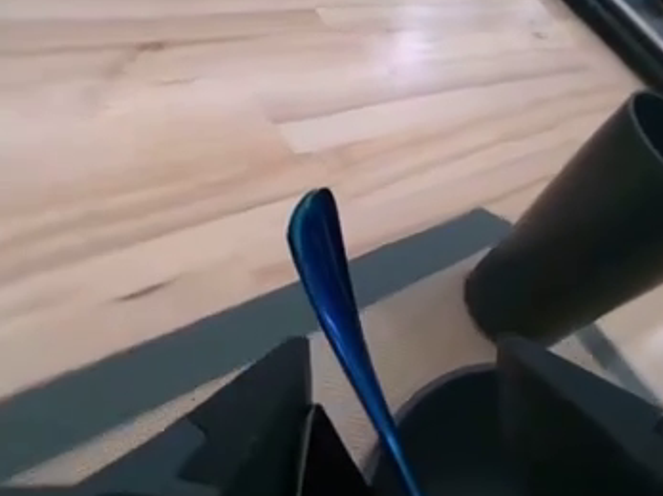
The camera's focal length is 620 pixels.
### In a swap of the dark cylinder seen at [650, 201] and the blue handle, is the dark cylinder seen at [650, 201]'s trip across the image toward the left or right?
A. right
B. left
B

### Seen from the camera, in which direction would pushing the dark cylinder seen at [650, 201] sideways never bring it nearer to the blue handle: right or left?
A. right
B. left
A

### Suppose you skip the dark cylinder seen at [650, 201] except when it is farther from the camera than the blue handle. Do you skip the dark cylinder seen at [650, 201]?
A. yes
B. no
B

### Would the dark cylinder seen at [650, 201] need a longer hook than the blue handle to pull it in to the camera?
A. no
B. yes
B

